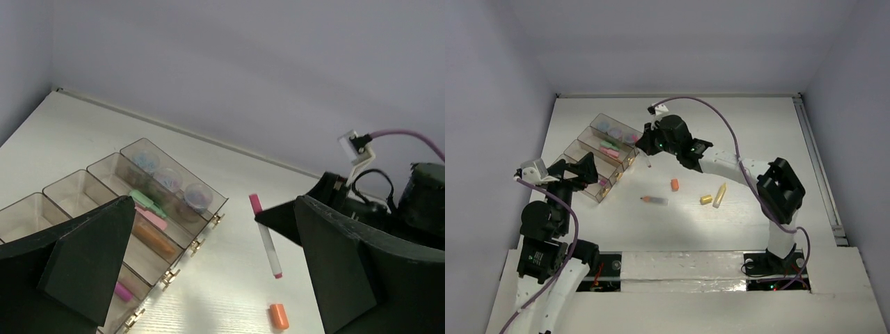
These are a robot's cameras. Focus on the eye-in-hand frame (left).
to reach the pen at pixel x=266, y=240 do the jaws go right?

Yes

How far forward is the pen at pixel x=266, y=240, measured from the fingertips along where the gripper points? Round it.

About 7cm

